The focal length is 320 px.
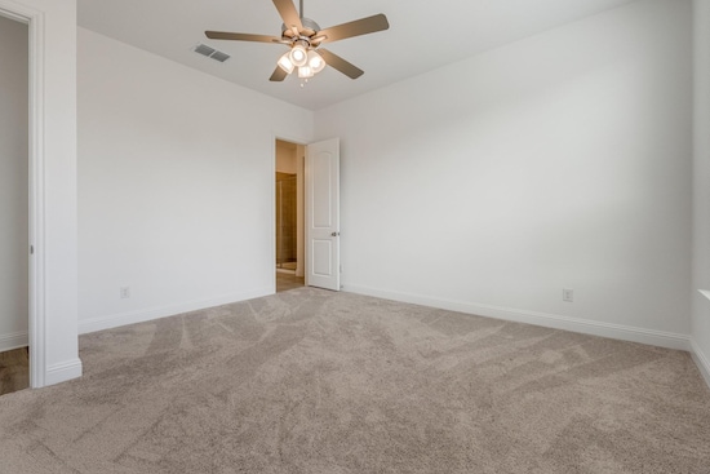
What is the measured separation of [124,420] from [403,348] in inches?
75.0

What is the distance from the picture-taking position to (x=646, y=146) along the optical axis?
9.04ft

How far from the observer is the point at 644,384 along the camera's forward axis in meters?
2.16

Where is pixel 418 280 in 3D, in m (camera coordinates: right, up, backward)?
(0.80, -0.54, -4.16)

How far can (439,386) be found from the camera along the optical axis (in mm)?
2109

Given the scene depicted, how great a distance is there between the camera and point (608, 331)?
2972mm

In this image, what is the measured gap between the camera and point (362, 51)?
133 inches

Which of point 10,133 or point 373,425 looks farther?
point 10,133

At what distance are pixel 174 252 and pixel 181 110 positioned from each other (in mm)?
1645

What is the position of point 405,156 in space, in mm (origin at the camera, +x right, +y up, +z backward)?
(657, 1053, -4211)

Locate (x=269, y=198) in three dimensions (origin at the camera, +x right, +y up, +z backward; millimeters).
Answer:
(-1236, 565, -4594)

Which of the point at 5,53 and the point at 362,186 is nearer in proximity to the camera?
the point at 5,53

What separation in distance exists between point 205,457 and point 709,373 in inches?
117

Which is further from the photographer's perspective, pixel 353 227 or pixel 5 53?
pixel 353 227

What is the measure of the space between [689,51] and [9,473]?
490 cm

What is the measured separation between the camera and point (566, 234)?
3.15 meters

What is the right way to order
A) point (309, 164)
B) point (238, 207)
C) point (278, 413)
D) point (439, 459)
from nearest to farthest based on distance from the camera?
point (439, 459), point (278, 413), point (238, 207), point (309, 164)

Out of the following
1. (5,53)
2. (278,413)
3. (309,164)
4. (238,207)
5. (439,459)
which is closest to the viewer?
(439,459)

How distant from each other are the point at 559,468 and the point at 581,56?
10.8 feet

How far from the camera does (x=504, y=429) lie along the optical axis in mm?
1700

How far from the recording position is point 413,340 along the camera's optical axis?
2.91 metres

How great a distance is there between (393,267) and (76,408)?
3356 mm

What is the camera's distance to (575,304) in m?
3.14
